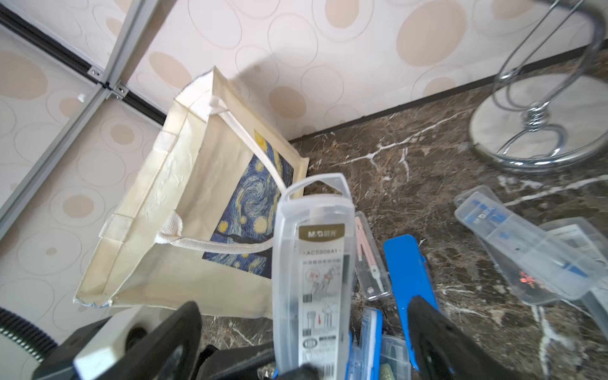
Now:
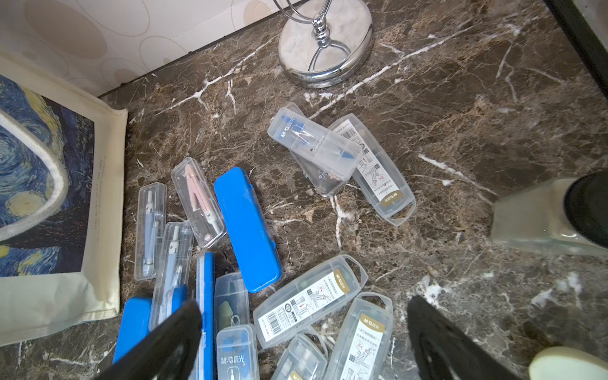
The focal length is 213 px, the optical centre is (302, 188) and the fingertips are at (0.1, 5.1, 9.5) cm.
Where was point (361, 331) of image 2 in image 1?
out of view
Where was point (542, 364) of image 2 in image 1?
out of view
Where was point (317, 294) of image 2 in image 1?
out of view
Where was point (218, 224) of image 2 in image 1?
[383, 282]
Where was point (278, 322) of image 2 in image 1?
out of view
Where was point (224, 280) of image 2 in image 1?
[387, 341]
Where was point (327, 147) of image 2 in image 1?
[543, 252]
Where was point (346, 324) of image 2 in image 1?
out of view
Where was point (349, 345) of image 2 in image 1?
out of view
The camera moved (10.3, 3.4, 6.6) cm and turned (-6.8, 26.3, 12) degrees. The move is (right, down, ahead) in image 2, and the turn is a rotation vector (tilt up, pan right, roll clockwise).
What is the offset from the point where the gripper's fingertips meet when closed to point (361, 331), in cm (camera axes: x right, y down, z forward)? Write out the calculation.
Match in image 1: out of view, so can't triangulate
Estimated depth ≈ 21.4 cm
Right of the camera ≈ 6.0 cm
Down from the camera ≈ 13.4 cm
Offset = (right, down, depth) - fingertips = (6.0, 13.4, 21.4) - (0.1, 5.1, 9.5) = (5.9, 8.3, 11.9) cm
If I closed now, would that point be between the fingertips? no
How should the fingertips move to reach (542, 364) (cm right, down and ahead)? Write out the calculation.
Match in image 1: out of view, so can't triangulate
Estimated depth ≈ 16.8 cm
Right of the camera ≈ 19.0 cm
Down from the camera ≈ 13.0 cm
Offset = (right, down, depth) - fingertips = (19.0, 13.0, 16.8) - (0.1, 5.1, 9.5) = (18.9, 7.9, 7.3) cm
If I closed now, would that point be between the fingertips? no
